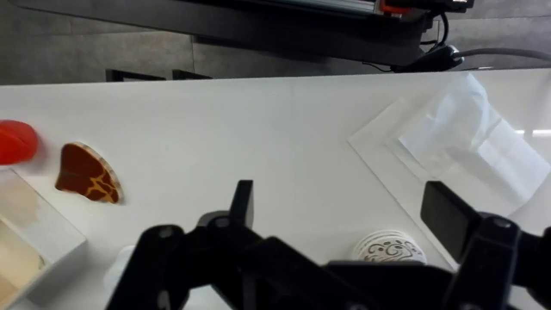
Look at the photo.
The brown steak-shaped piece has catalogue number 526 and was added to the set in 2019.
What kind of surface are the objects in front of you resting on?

A white tabletop

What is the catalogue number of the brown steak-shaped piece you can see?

526

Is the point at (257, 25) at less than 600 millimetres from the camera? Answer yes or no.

yes

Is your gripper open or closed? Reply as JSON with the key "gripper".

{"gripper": "open"}

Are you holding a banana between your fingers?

No, there is no banana between my fingers.

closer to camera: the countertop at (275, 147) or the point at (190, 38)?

The countertop at (275, 147), I think.

